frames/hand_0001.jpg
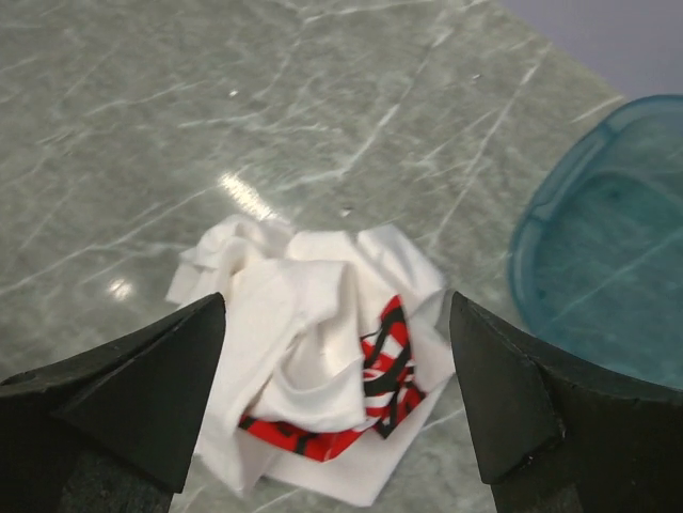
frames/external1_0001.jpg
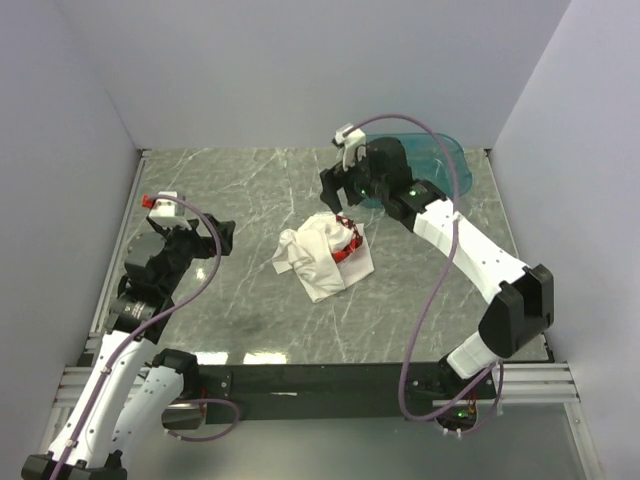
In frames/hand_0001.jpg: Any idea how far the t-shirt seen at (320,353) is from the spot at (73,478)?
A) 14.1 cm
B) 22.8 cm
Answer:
B)
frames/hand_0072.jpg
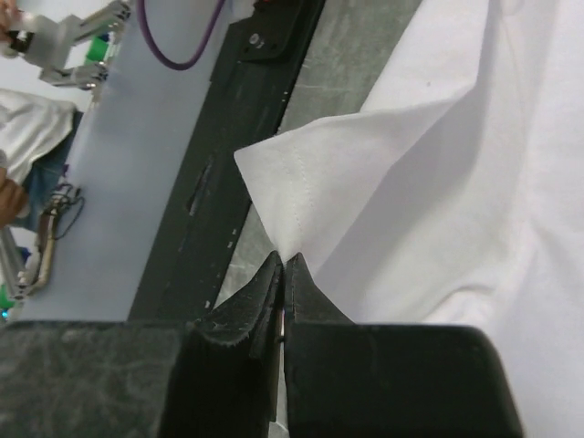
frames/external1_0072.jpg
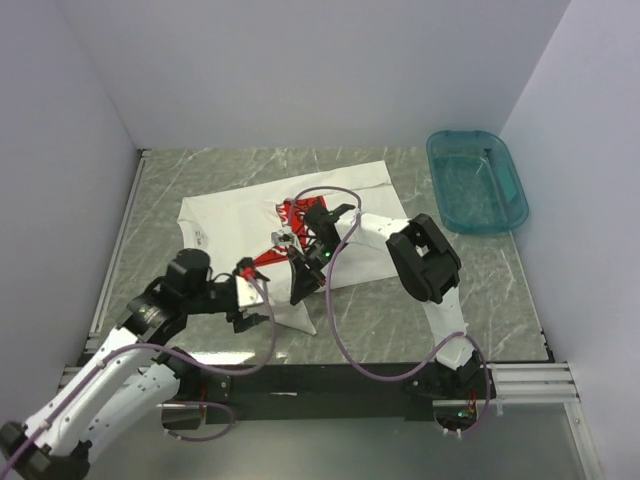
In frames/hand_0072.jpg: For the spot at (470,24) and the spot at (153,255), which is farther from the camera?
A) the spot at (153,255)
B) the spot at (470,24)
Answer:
A)
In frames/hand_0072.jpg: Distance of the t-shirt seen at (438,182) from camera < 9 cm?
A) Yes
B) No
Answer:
B)
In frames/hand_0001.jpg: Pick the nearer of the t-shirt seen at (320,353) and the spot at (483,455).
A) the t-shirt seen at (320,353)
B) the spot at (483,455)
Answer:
B)
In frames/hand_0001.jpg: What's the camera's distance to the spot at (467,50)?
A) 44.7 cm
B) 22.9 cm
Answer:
A)
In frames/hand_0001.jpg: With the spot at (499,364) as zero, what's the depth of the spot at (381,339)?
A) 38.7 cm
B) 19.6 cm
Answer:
B)
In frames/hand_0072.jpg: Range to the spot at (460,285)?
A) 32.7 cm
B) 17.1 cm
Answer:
B)
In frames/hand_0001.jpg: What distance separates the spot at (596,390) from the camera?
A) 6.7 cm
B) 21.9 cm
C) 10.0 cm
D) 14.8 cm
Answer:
A)
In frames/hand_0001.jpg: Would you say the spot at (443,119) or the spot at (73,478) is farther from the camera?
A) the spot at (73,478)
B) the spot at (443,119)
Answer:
B)
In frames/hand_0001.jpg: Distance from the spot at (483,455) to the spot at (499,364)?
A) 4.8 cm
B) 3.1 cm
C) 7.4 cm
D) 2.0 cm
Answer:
B)
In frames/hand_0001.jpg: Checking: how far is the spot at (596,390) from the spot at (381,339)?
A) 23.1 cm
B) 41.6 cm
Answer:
A)
